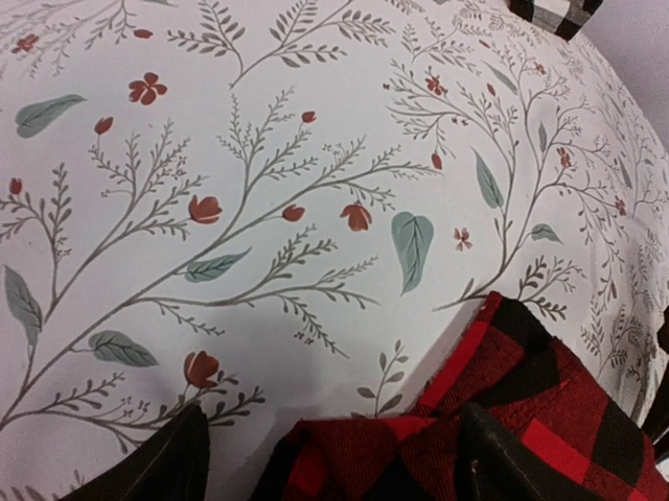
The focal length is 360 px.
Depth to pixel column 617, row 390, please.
15.9 centimetres
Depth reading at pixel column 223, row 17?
14.5 centimetres
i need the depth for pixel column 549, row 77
23.1 centimetres
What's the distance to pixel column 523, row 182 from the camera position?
17.4 centimetres
